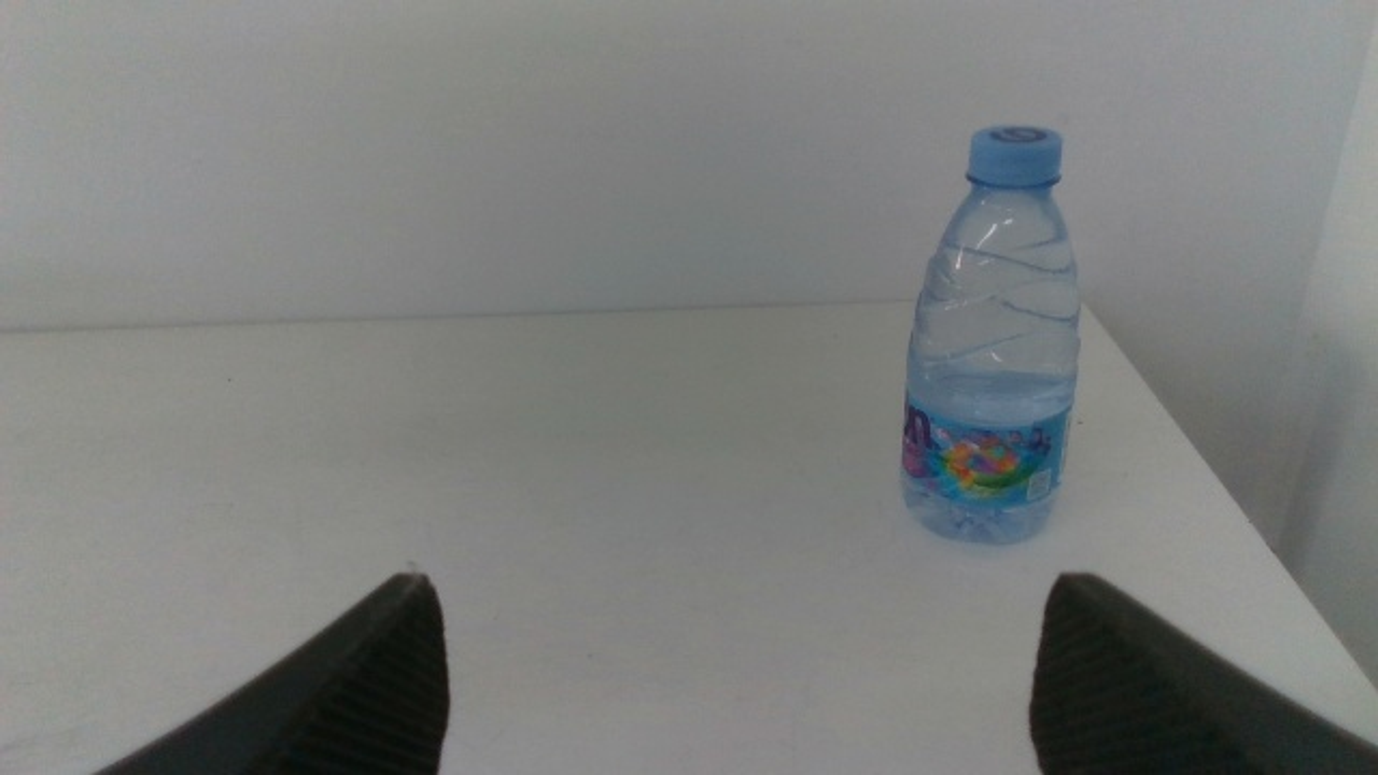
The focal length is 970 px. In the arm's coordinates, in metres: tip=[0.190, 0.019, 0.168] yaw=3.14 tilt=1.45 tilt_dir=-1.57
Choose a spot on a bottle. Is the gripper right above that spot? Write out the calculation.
Bottle: at (997, 311)
Where the gripper would land: below the picture
Error right in the picture ≈ 0.105 m
Error up in the picture ≈ 0.238 m
Picture right, in the arm's axes = (cos(yaw), sin(yaw)) = (cos(3.14), sin(3.14)) = (-1.000, 0.002)
Picture up, in the arm's axes = (-sin(yaw), cos(yaw)) = (-0.002, -1.000)
Move = error right × picture right + error up × picture up = 0.105 × (-1.000, 0.002) + 0.238 × (-0.002, -1.000) = (-0.105, -0.238) m
Target = tip + move = (0.190, 0.019) + (-0.105, -0.238) = (0.085, -0.219) m
Distance to move = √((-0.105)² + (-0.238)²) = 0.260 m
Lined up (within 0.02 m)? 0.260 ≥ 0.02, so no
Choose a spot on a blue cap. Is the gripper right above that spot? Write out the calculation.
Blue cap: at (1017, 151)
Where the gripper would land: below the picture
Error right in the picture ≈ 0.105 m
Error up in the picture ≈ 0.239 m
Picture right, in the arm's axes = (cos(yaw), sin(yaw)) = (cos(3.14), sin(3.14)) = (-1.000, 0.002)
Picture up, in the arm's axes = (-sin(yaw), cos(yaw)) = (-0.002, -1.000)
Move = error right × picture right + error up × picture up = 0.105 × (-1.000, 0.002) + 0.239 × (-0.002, -1.000) = (-0.105, -0.239) m
Target = tip + move = (0.190, 0.019) + (-0.105, -0.239) = (0.085, -0.220) m
Distance to move = √((-0.105)² + (-0.239)²) = 0.261 m
Lined up (within 0.02 m)? 0.261 ≥ 0.02, so no
